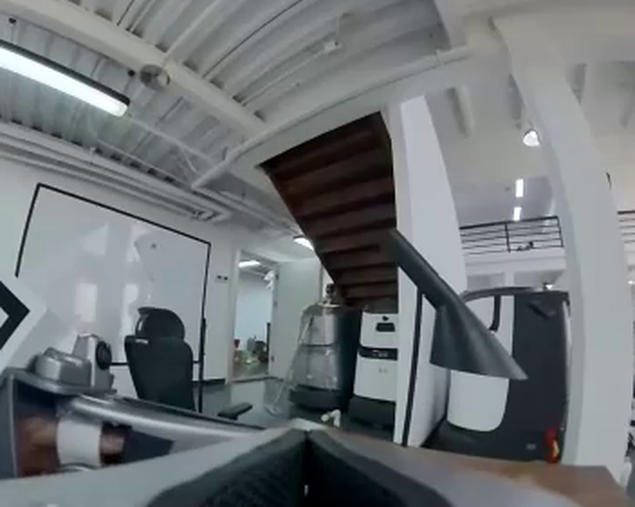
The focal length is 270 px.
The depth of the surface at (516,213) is 5.908 meters.
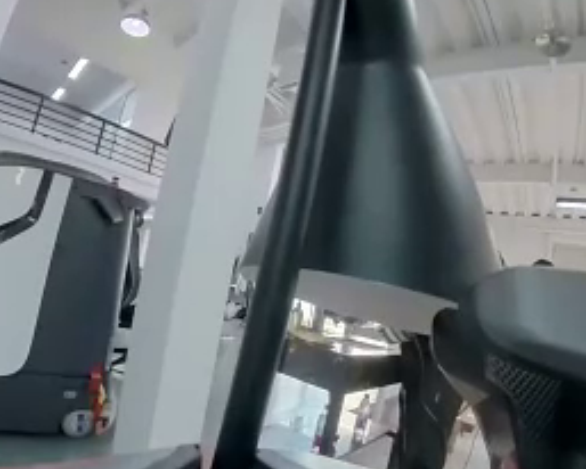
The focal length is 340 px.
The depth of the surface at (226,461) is 0.085 meters.
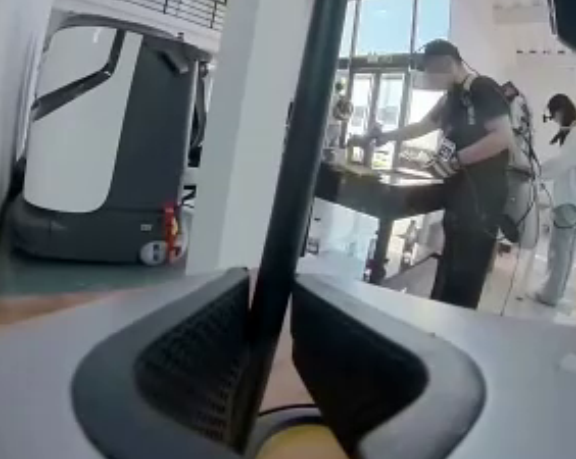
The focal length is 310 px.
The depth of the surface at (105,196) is 1.160 meters.
